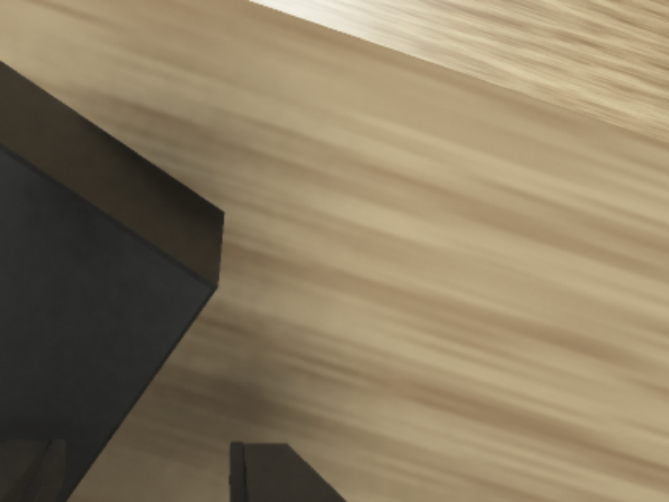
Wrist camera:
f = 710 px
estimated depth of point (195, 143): 6.8 in
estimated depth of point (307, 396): 7.6 in
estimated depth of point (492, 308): 7.6 in
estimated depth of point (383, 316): 7.5 in
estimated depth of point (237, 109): 6.7 in
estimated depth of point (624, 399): 8.0 in
